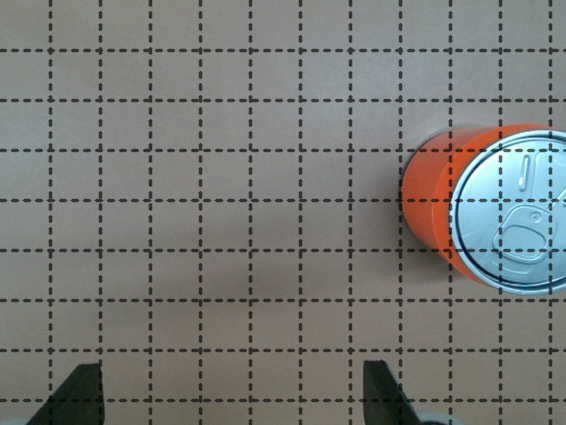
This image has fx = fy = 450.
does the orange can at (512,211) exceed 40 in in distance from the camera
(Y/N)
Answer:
N.
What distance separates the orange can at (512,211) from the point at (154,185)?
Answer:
Roughly 19.0 in in a straight line.
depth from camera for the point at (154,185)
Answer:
Maybe 26.4 in.
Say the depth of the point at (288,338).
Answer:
That's 27.5 in.
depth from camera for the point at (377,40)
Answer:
The depth is 24.2 in.
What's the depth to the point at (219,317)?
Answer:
Depth: 27.6 in.
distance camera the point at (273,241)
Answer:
Around 26.5 in.
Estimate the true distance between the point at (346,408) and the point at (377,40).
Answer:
I get 22.0 in.
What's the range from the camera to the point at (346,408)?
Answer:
28.1 in.
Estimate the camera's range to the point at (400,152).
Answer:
It's 25.1 in away.
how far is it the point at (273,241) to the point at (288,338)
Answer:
Roughly 6.2 in in a straight line.
